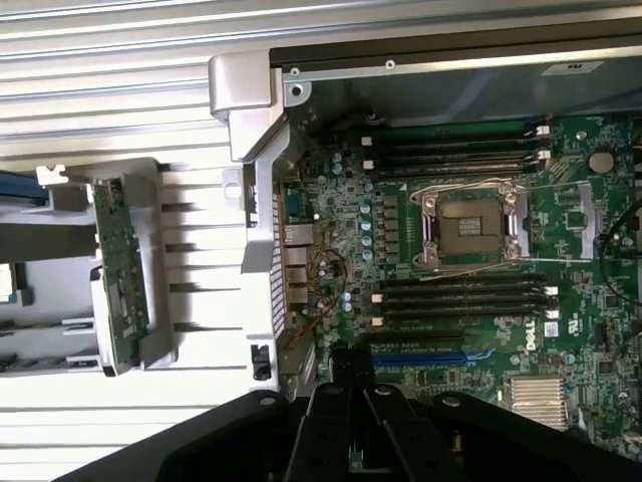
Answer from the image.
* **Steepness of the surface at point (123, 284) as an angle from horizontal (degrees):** 85
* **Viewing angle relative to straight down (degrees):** 6
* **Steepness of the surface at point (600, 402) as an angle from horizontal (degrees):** 1
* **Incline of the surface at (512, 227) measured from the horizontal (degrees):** 21
